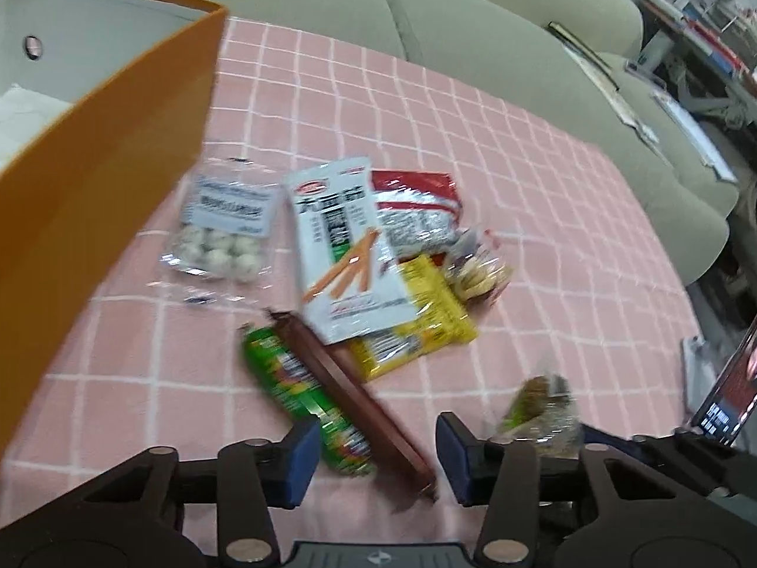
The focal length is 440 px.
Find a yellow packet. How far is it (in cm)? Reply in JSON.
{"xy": [443, 323], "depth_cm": 26.8}
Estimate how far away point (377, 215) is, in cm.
26.6
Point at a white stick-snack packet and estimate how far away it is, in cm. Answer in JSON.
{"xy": [352, 283], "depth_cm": 24.8}
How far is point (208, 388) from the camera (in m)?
0.20
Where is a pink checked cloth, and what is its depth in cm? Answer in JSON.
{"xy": [596, 304], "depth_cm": 36.6}
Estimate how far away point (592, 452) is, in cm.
9.2
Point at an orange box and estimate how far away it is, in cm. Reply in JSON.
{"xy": [58, 98], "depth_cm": 24.0}
